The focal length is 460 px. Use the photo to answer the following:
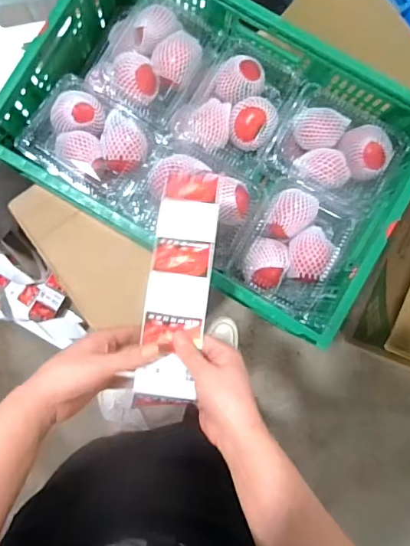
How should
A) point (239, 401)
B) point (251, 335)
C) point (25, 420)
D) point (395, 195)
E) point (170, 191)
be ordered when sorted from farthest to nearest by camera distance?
point (251, 335) > point (395, 195) > point (170, 191) > point (239, 401) > point (25, 420)

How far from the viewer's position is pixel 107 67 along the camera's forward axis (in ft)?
2.364

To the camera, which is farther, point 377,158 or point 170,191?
point 377,158

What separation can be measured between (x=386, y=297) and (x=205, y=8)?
2.699ft

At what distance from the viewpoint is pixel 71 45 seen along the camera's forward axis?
719mm

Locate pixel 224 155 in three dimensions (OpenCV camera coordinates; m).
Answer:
(0.030, -0.196, 0.746)

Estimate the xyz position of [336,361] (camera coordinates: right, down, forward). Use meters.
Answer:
(0.363, 0.241, 1.325)

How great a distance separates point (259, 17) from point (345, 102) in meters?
0.196

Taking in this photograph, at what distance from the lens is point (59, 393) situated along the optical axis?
1.319 feet

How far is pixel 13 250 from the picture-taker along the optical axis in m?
1.271

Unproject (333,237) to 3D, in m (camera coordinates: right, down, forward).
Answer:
(0.219, -0.064, 0.800)

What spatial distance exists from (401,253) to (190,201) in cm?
88.5

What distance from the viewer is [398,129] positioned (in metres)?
0.746

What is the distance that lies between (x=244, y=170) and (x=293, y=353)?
716 mm

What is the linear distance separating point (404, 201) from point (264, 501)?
0.478 metres

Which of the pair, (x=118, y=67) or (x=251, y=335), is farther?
(x=251, y=335)

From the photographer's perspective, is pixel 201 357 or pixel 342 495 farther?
pixel 342 495

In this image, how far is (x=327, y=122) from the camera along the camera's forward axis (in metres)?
0.732

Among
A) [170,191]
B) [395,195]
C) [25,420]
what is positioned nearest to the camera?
[25,420]

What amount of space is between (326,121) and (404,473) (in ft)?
3.553

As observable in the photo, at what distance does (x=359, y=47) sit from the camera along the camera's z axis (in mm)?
831

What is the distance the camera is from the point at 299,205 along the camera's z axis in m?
0.728

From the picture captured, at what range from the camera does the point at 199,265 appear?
1.614 feet
